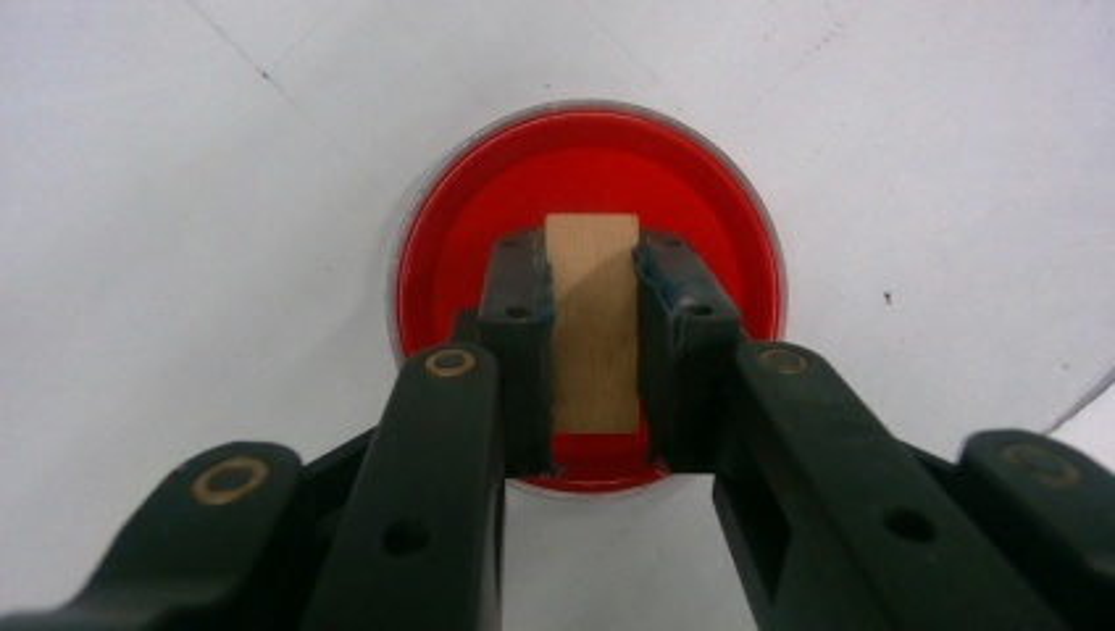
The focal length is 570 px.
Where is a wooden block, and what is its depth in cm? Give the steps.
Pixel: (590, 240)
Edges: (591, 216), (591, 432)
Size in pixels = 432 - 216 = 216 px
Physical size ≈ 3.9 cm
Distance = focal length * physical size / size in pixels = 570 * 3.9 / 216 = 10.3 cm
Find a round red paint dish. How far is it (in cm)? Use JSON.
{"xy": [579, 156], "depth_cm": 11.4}
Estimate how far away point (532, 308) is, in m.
0.082
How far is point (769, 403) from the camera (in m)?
0.069
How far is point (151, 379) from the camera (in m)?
0.128
